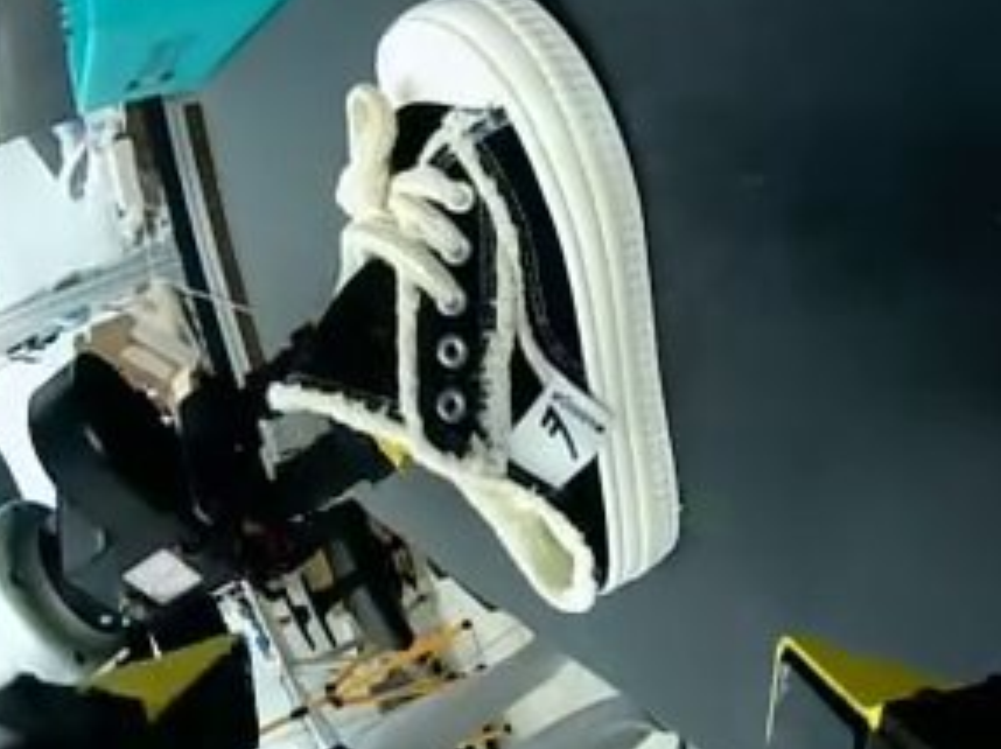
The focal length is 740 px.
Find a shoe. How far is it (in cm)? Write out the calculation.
Location: (481, 341)
Edge pixels: (317, 325), (650, 281)
Span in pixels = sqrt((650 - 317)**2 + (325 - 281)**2) = 336 px
Physical span ~ 12.4 cm
Depth = focal length * physical span / span in pixels = 740 * 12.4 / 336 = 27.3 cm
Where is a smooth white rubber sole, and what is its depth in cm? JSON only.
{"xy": [481, 43], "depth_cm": 24.7}
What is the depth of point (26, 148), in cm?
258.7
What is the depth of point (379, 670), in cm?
305.1
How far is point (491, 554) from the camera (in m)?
0.489
